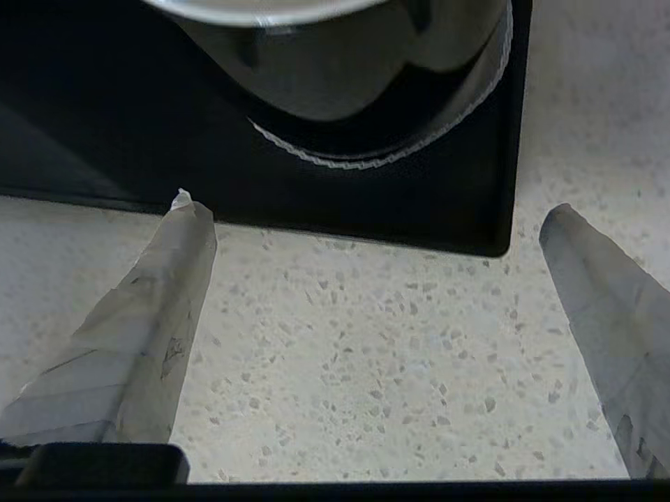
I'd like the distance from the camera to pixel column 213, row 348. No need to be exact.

17 cm

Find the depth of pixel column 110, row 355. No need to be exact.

8 cm

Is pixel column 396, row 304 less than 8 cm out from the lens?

No

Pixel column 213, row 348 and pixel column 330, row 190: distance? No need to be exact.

7 cm

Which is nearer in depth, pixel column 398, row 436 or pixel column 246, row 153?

Pixel column 398, row 436

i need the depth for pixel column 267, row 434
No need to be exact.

16 cm

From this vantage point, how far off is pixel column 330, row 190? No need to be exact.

17 cm

